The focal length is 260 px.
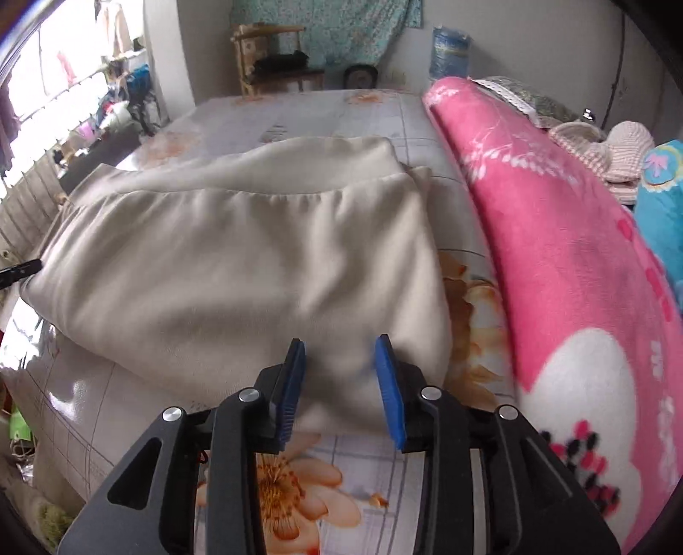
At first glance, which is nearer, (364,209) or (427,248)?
(427,248)

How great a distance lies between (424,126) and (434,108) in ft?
0.748

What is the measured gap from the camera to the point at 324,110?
0.394 m

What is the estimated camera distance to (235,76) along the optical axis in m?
1.368

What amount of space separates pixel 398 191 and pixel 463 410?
0.136 m

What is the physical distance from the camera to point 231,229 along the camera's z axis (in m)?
0.156

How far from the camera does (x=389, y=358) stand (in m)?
0.096

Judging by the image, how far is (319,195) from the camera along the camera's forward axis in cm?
17.7

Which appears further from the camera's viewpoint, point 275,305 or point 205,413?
point 275,305

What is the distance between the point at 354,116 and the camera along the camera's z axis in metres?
0.363

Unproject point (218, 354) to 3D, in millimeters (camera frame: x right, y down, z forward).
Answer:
(-60, 36, 119)

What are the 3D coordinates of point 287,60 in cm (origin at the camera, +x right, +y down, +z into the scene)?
(-27.6, -120.9, 103.1)

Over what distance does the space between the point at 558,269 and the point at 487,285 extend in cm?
6.1

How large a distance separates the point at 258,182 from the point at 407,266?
13.1 centimetres

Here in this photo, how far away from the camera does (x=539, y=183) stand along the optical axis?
0.196 m

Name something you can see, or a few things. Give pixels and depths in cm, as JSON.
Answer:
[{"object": "pink blanket", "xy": [555, 238], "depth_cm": 15.2}]

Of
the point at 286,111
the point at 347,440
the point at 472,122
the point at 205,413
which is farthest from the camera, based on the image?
the point at 286,111

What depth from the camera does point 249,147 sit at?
0.306m
